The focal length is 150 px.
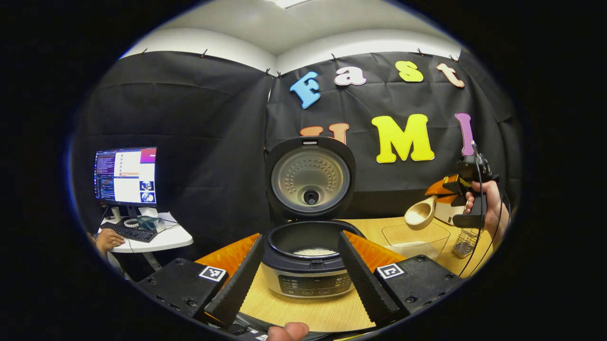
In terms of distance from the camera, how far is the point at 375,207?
705mm

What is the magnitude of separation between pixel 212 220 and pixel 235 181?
322mm

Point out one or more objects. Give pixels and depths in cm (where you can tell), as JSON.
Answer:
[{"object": "clear rice container", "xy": [417, 239]}, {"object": "wire chopstick holder", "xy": [464, 242]}, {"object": "monitor", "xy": [125, 175]}, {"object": "rice cooker", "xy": [308, 279], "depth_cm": 16.7}, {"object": "wooden spoon", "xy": [421, 213]}]

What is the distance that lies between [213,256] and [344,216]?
0.78 metres

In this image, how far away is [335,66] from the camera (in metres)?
0.81

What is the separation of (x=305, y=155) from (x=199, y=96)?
84.3 centimetres

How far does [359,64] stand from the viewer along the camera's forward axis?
27.99 inches

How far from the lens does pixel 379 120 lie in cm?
67.5

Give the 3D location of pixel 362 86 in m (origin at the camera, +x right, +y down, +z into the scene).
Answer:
(0.359, -0.582, 0.717)

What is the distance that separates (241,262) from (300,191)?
0.929 ft

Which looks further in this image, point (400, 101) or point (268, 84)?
point (268, 84)

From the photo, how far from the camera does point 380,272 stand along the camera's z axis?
0.06 meters

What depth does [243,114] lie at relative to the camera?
2.934 ft

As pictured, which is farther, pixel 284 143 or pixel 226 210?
pixel 226 210

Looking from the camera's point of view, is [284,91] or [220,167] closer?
[220,167]

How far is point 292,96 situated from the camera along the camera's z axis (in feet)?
3.23

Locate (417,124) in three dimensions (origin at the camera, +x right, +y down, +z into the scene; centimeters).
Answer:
(59.3, -28.0, 56.9)

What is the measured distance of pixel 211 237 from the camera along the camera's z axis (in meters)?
0.72
